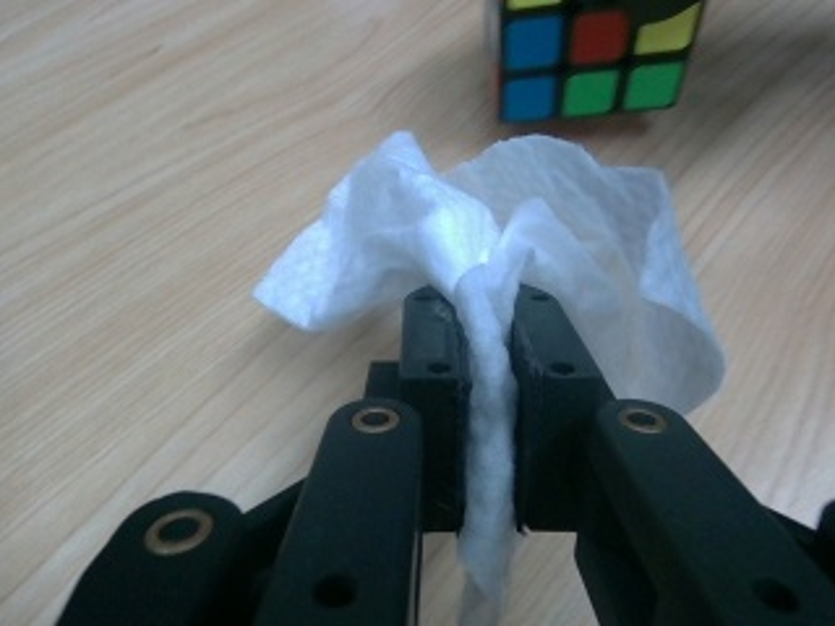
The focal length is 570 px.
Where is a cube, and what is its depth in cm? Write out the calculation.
Position in the image: (596, 53)
Edges: (497, 61), (684, 61)
Size in the image = 684 − 497 = 187 px
Real size ≈ 5.3 cm
Depth = focal length × real size / size in the image = 570 × 5.3 / 187 = 16.2 cm
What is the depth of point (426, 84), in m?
0.22
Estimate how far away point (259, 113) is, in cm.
21.2
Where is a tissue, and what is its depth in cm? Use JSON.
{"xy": [497, 262], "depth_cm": 9.1}
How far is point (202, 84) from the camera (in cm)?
22.4
